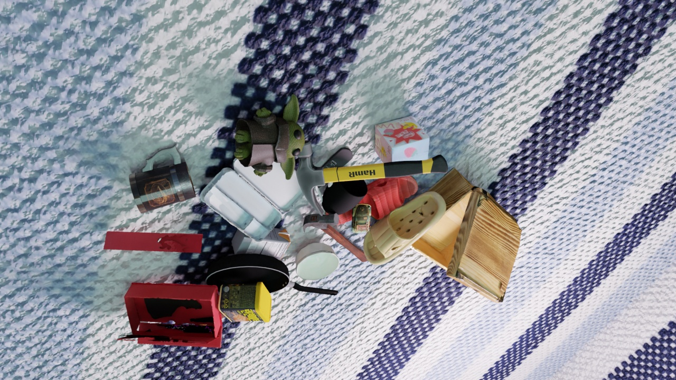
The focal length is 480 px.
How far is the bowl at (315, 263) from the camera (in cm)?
127.5
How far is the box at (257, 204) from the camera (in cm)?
106.3
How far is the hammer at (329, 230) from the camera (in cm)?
126.5
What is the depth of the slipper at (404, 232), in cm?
125.3
